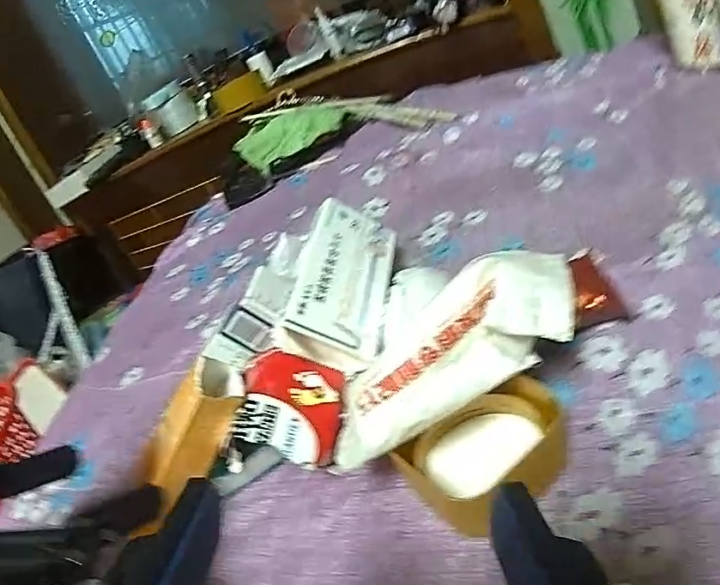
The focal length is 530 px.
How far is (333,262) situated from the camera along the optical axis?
11.82 inches

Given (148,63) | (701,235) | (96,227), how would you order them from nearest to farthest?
(701,235) → (148,63) → (96,227)

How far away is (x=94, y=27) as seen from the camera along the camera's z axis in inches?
44.45

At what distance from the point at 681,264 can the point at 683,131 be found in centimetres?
20.8

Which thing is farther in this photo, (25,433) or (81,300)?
(81,300)

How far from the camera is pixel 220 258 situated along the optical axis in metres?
0.566

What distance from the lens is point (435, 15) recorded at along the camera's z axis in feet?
2.566

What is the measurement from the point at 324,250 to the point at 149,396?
0.659 ft

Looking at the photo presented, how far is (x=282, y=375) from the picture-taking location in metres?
0.271

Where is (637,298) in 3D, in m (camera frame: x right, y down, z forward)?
(0.153, 0.000, 0.263)

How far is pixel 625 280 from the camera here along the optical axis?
0.281 meters

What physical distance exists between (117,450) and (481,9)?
88.3 cm

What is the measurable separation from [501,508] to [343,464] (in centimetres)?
12.4

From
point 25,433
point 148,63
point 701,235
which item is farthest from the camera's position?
point 148,63

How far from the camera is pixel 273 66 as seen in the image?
1.034 meters

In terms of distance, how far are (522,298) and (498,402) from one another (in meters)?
0.060

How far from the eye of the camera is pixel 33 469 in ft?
0.766

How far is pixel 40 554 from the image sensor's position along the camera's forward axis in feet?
0.492

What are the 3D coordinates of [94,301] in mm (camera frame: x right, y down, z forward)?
(-717, 10, 1302)

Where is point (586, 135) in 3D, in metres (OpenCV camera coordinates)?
(0.217, -0.157, 0.461)

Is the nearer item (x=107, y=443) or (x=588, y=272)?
(x=588, y=272)

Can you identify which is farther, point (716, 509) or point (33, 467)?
point (33, 467)

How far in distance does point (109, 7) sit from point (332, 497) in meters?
1.333
